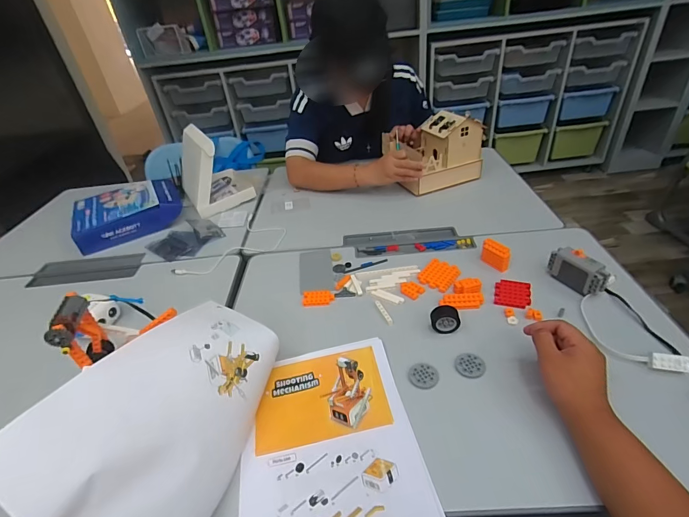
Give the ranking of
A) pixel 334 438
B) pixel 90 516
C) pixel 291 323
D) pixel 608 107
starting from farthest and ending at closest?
1. pixel 608 107
2. pixel 291 323
3. pixel 334 438
4. pixel 90 516

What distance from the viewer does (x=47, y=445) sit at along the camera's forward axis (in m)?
0.331

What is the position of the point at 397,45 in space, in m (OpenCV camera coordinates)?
(0.266, -1.056, 1.842)

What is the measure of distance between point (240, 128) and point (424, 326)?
182.6 centimetres

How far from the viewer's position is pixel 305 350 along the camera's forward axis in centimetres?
57.9

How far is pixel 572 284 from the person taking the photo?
2.011 feet

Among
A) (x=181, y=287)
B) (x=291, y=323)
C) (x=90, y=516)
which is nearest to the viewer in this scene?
(x=90, y=516)

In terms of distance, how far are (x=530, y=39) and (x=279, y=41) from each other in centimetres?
124.7

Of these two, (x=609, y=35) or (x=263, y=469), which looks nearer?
(x=263, y=469)

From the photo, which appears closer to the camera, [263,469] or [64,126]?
[263,469]

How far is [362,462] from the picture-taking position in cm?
43.8

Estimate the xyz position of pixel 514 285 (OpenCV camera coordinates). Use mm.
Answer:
(293, 46, 638)

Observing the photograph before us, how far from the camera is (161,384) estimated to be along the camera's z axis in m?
0.413

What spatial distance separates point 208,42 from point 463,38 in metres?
1.247

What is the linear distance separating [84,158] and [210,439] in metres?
2.070

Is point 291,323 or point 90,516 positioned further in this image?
point 291,323

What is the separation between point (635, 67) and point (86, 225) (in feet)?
8.234

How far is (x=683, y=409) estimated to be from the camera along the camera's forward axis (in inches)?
18.54

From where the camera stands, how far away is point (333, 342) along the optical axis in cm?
59.3

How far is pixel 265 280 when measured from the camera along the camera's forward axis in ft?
2.351

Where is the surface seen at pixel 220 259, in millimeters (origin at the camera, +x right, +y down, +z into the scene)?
(-267, 3, 796)

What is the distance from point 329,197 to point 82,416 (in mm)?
722

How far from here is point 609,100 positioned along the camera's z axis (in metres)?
2.004
